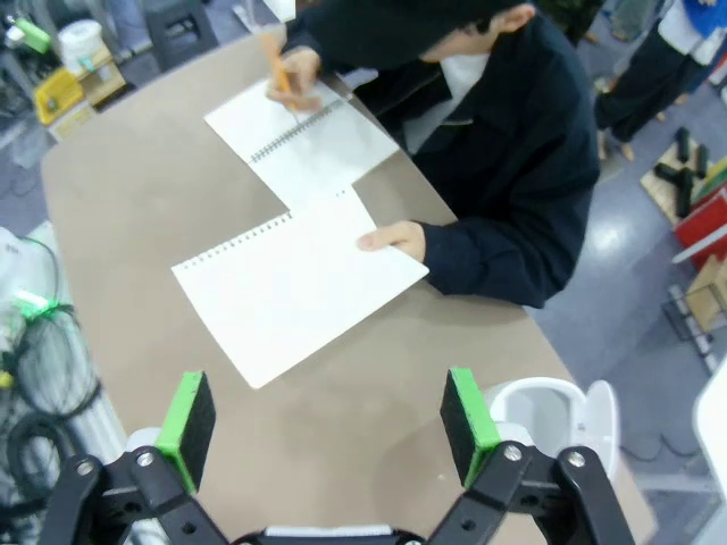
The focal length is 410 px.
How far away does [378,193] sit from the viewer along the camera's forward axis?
0.63 m

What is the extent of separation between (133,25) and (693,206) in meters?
3.33

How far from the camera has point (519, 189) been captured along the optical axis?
533mm

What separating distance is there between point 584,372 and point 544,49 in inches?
52.60

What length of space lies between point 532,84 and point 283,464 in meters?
0.59

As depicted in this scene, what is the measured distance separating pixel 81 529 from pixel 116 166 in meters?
0.73

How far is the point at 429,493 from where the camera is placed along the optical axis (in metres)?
0.49

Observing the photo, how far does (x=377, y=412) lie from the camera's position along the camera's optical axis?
52.6 centimetres

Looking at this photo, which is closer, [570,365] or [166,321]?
[166,321]

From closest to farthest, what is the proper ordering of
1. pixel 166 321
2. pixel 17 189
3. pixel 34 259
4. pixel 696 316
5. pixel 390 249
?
pixel 390 249 < pixel 166 321 < pixel 34 259 < pixel 696 316 < pixel 17 189

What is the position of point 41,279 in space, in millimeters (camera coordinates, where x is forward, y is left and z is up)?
(660, 654, 3)

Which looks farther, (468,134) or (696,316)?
(696,316)

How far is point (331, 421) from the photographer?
0.52 metres

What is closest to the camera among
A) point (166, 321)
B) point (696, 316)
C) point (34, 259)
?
point (166, 321)

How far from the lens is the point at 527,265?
523 mm

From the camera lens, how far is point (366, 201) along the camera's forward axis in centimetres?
62.3

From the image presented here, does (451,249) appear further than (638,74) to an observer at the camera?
No

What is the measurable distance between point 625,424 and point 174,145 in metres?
1.74

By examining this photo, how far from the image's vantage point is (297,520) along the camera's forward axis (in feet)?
1.56

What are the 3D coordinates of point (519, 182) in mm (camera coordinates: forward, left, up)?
(535, -216, 137)

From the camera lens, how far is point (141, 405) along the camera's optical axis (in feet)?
1.68

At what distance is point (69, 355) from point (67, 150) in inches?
15.94

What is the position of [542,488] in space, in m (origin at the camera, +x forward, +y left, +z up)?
(0.086, -0.044, -0.051)
